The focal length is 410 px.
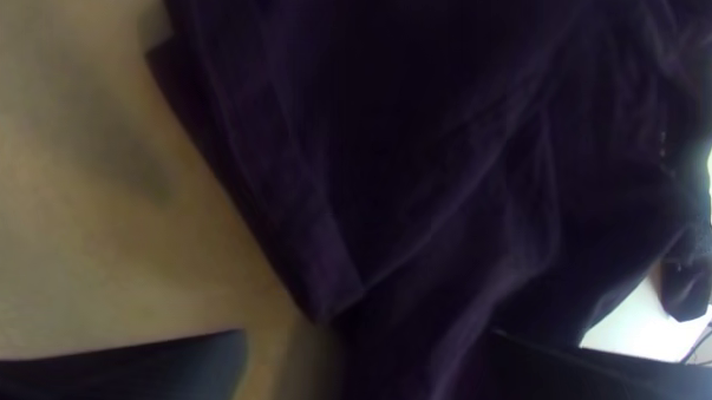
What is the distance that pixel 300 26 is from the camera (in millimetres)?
144

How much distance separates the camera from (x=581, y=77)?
0.773 ft

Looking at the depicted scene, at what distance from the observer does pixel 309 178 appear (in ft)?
0.43

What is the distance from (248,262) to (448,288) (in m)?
0.08

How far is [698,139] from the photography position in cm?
30.8

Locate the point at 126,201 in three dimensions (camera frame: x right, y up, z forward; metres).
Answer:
(-0.081, 0.001, 0.129)

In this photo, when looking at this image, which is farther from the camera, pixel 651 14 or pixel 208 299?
pixel 651 14

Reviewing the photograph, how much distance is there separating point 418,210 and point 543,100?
0.11m

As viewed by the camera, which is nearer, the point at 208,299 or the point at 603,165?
the point at 208,299

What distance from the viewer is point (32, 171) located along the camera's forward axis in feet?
0.36

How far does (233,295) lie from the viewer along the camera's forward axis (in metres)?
0.15

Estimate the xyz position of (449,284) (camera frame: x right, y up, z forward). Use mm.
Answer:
(38, -34, 161)

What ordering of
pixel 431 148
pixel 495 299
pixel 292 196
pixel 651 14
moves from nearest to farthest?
pixel 292 196 → pixel 431 148 → pixel 495 299 → pixel 651 14

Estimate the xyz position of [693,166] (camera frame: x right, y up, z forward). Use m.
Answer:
(0.339, 0.044, 0.306)

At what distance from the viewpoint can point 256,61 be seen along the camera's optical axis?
0.12 meters

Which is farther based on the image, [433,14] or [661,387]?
[433,14]

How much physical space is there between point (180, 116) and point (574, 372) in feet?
0.46

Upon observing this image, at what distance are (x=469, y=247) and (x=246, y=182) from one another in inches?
3.82

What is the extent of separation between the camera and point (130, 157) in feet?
0.42

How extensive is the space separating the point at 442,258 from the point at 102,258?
5.19 inches

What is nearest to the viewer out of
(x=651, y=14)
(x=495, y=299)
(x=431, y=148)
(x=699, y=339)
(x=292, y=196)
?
(x=292, y=196)

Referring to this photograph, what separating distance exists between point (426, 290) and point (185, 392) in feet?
0.35

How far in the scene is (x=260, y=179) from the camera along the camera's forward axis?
124 millimetres
